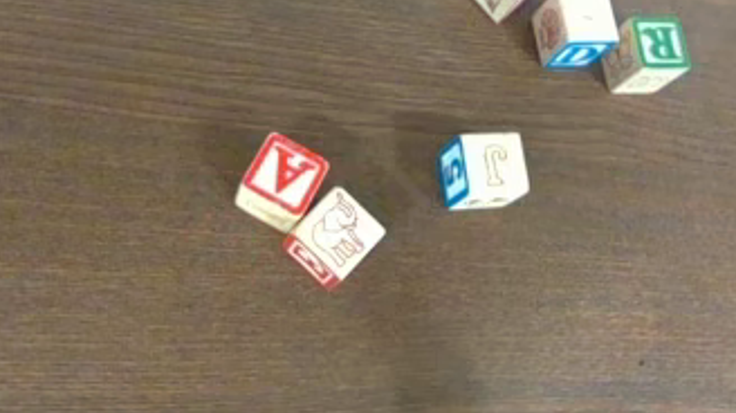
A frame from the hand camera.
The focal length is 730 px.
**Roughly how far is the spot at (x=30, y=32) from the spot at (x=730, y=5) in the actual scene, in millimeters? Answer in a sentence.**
The distance from the spot at (x=30, y=32) to the spot at (x=730, y=5) is 402 mm.

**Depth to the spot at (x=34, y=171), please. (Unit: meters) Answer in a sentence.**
The distance between the lens and the spot at (x=34, y=171) is 0.319 m.

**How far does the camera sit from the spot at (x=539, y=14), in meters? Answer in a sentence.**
The camera is separated from the spot at (x=539, y=14) by 0.403 m.

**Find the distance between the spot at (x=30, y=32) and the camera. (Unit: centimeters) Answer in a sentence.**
Along the camera's viewing axis, the spot at (x=30, y=32) is 33.6 cm out.

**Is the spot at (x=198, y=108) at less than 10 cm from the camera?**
no

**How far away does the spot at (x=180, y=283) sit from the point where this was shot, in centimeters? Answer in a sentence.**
The camera is separated from the spot at (x=180, y=283) by 32.3 cm.

